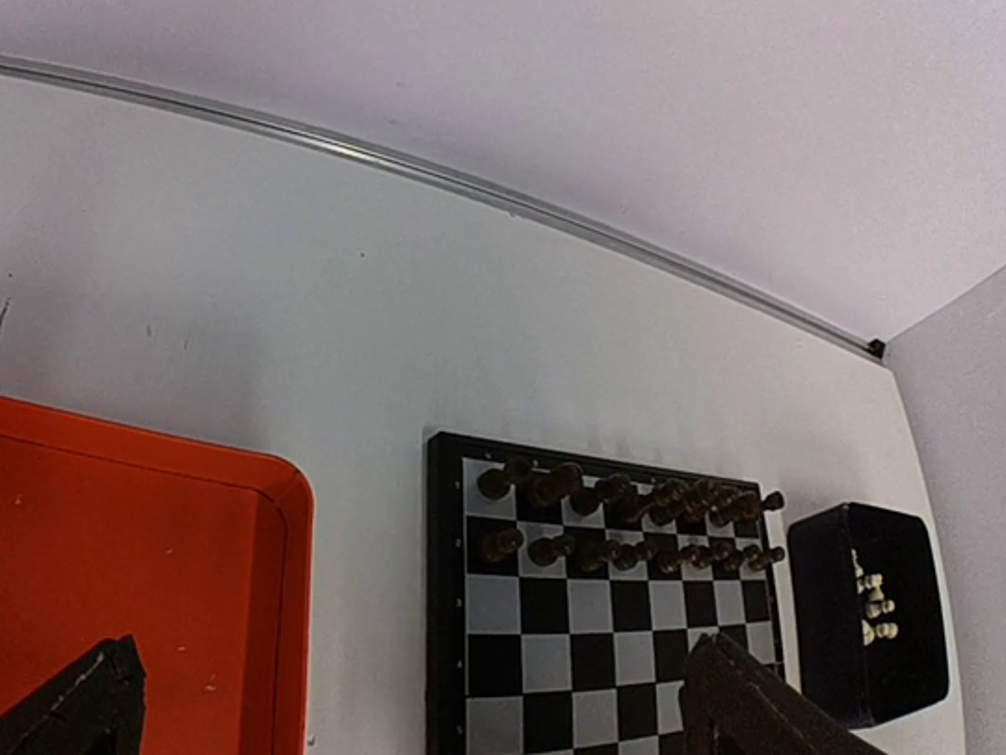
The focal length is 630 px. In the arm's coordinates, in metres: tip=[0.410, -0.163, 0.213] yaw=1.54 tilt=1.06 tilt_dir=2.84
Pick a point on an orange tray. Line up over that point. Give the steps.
Orange tray: at (62, 558)
Going straight down, the gripper lands at: (216, 688)
Offset right in the image ≈ -0.078 m
Offset up in the image ≈ 0.048 m
Image right, in the arm's axes = (cos(yaw), sin(yaw)) = (cos(1.54), sin(1.54)) = (0.031, 1.000)
Image up, in the arm's axes = (-sin(yaw), cos(yaw)) = (-1.000, 0.031)
Move = offset right · image right + offset up · image up = -0.078 · (0.031, 1.000) + 0.048 · (-1.000, 0.031) = (-0.050, -0.077) m
Target = tip + move = (0.410, -0.163) + (-0.050, -0.077) = (0.360, -0.240) m
Distance to move = √((-0.050)² + (-0.077)²) = 0.092 m
Already lined up (within 0.02 m)? 0.092 ≥ 0.02, so no
